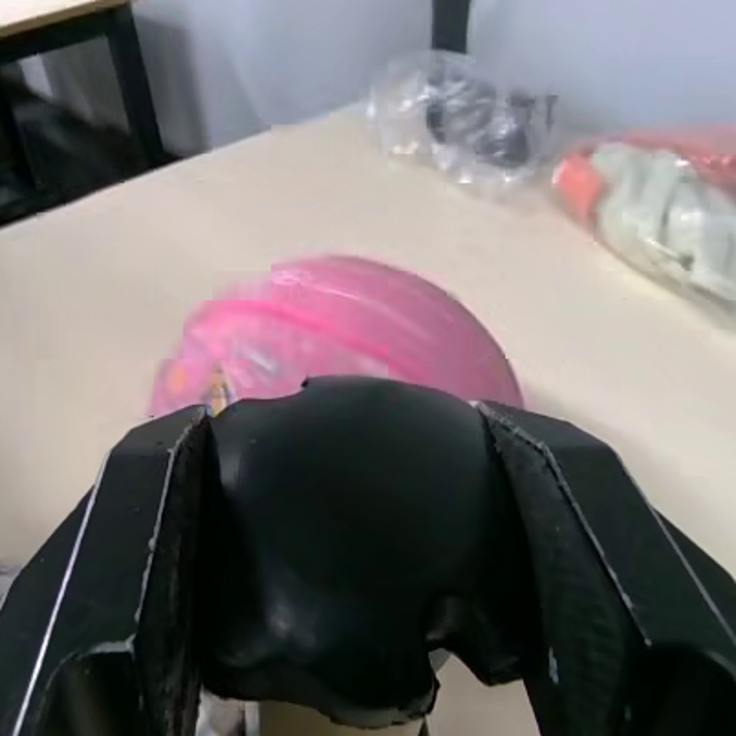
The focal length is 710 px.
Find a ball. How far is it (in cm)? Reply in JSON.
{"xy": [326, 324], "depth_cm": 27.9}
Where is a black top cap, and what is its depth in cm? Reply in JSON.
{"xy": [334, 533], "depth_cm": 7.4}
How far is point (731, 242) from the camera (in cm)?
49.2
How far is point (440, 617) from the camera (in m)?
0.07
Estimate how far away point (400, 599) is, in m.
0.07
